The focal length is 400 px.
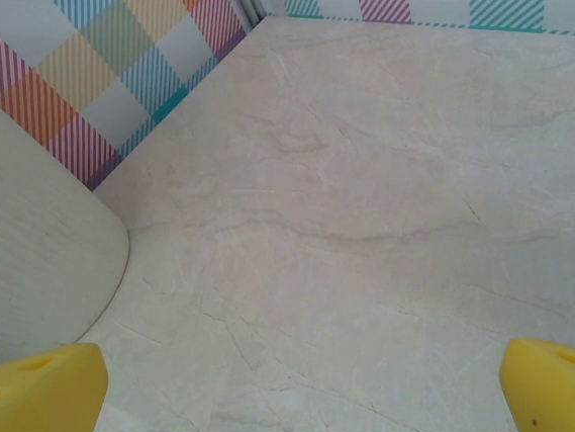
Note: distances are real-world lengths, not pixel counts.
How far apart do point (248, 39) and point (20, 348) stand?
58.4cm

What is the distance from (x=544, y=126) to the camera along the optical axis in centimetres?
37.7

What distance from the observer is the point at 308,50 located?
0.618 m

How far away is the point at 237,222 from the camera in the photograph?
0.465 m

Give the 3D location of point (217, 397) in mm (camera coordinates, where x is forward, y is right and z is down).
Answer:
(353, -62, 160)

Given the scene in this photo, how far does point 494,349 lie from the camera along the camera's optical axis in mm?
289

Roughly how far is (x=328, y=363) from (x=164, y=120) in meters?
0.499

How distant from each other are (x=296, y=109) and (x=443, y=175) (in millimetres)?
233

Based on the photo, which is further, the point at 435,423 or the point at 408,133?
the point at 408,133

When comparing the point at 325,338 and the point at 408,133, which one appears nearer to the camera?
the point at 325,338

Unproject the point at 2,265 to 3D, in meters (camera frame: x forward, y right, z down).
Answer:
(0.385, -0.274, 0.048)

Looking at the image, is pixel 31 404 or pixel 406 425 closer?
pixel 31 404

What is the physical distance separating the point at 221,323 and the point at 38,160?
0.252 meters

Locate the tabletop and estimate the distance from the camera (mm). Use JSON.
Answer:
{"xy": [361, 220], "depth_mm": 400}

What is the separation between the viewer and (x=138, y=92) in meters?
0.689

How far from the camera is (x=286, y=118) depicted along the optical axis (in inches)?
21.25

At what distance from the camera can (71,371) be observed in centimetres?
8.2

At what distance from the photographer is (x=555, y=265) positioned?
30.5 cm
